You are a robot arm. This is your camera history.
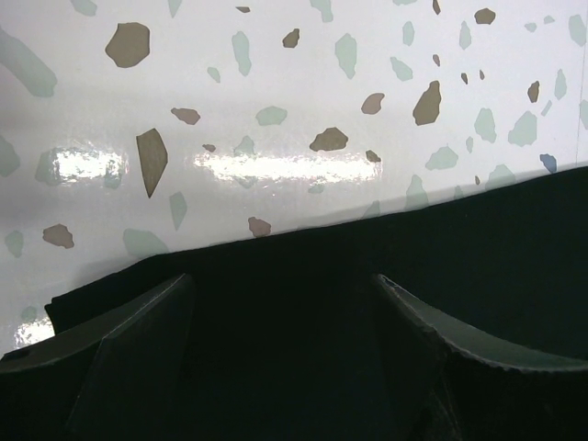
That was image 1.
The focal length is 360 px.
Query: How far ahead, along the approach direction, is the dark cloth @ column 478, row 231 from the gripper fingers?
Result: ~45 mm.
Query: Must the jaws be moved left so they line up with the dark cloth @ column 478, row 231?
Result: No.
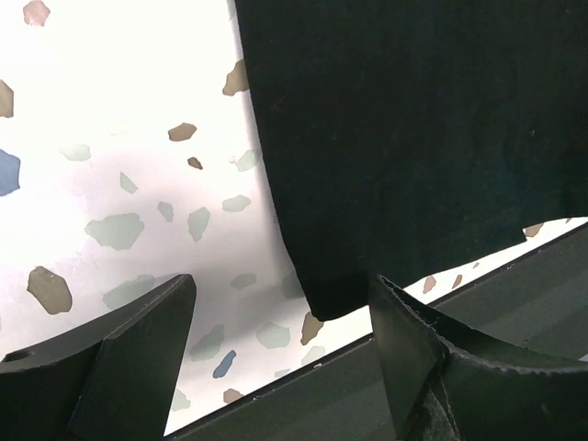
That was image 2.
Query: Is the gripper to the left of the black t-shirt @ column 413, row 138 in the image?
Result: Yes.
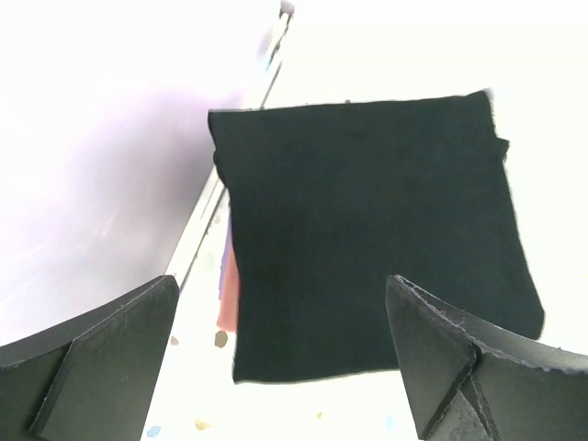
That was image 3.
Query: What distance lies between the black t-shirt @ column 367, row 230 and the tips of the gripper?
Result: ~172 mm.
